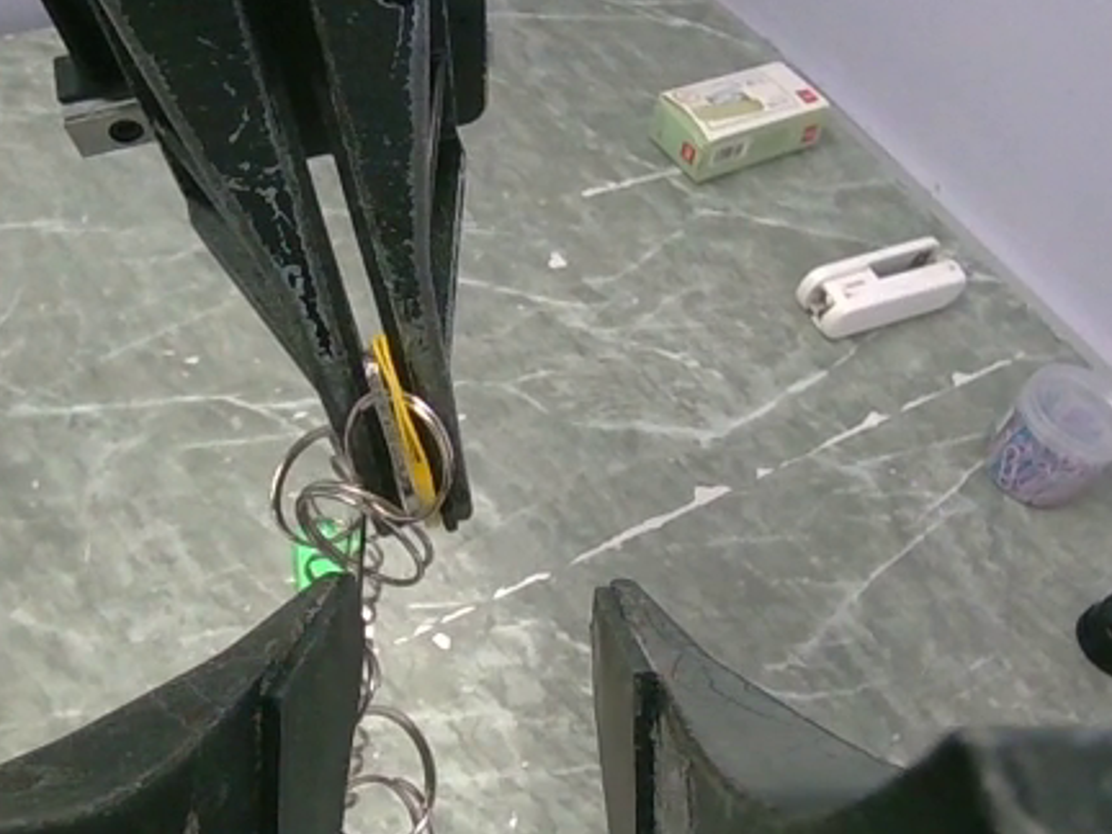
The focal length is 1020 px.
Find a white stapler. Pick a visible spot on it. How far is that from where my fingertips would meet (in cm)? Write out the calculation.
Where the fingertips would meet: at (495, 586), depth ≈ 14.9 cm
White stapler: at (894, 284), depth ≈ 60.2 cm
Forward = object depth - fingertip depth = 60.2 - 14.9 = 45.3 cm
Right of the fingertips ≈ 22.9 cm
Down from the fingertips ≈ -12.8 cm
Total distance = √(forward² + right² + down²) = √(45.3² + 22.9² + (-12.8)²) = 52.3 cm
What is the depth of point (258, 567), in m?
0.472
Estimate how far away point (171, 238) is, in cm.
58.1
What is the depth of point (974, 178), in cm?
68.8
